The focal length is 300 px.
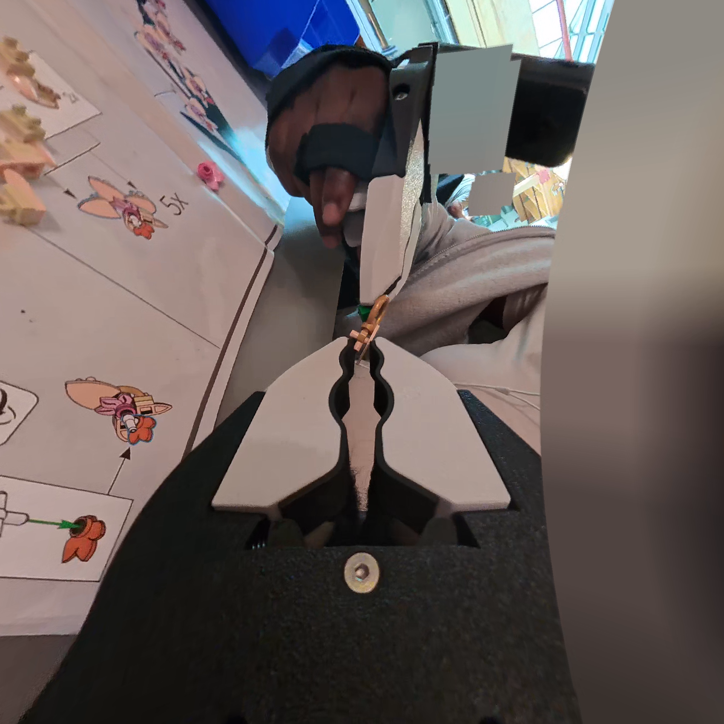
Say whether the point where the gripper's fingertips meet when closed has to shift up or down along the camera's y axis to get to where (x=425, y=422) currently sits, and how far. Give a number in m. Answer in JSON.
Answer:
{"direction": "down", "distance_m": 0.025}

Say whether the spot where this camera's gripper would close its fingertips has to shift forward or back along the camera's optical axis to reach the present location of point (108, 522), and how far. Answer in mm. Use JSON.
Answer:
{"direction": "back", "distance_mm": 58}

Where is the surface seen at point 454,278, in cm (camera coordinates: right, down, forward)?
(10.0, -9.1, 33.1)

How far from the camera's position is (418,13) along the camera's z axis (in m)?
4.49

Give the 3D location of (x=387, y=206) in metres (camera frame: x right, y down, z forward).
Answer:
(0.011, -0.068, 0.132)

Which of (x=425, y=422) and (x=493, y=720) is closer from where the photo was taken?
(x=493, y=720)

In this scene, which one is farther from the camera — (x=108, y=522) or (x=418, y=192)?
(x=418, y=192)

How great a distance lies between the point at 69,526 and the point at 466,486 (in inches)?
4.02

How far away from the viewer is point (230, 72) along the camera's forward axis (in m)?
0.27

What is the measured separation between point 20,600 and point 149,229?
133 millimetres

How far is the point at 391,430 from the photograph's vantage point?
8.1cm

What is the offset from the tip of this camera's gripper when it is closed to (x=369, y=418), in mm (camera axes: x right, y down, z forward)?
(7, 61, 134)

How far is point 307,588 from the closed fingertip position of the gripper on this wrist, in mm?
106

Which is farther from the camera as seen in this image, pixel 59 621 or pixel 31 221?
pixel 31 221

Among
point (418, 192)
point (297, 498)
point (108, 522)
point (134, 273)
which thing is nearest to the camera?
point (297, 498)

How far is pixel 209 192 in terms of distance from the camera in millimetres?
181

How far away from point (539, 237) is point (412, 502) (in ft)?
1.19

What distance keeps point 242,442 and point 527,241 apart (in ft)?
1.18

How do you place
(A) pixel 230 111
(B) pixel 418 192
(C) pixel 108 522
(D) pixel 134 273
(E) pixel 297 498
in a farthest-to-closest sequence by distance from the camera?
1. (A) pixel 230 111
2. (B) pixel 418 192
3. (D) pixel 134 273
4. (C) pixel 108 522
5. (E) pixel 297 498

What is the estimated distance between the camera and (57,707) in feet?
0.13

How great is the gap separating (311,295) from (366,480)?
15.4 cm

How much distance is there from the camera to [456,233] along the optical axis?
1.243ft

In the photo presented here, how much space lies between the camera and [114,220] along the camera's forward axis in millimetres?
124

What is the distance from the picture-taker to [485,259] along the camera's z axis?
1.071ft

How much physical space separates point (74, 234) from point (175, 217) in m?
0.05

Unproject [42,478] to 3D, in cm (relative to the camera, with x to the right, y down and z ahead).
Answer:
(-8.3, 3.0, 7.9)

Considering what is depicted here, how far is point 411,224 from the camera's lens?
0.503 ft
